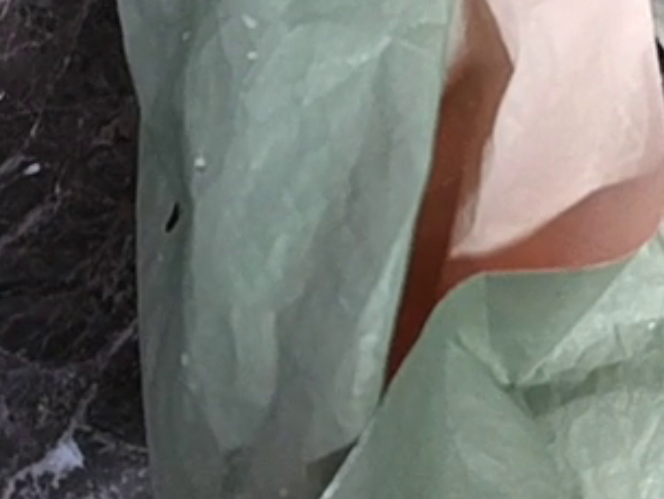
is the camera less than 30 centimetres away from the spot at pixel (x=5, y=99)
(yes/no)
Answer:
yes
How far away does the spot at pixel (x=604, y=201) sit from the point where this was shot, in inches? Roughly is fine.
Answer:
3 inches
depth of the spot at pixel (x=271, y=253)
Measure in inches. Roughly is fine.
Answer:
3 inches
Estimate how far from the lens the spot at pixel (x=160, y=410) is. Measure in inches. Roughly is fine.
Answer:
3 inches
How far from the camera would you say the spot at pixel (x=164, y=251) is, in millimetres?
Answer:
82 millimetres
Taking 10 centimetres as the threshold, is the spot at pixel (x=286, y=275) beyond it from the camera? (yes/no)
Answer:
no
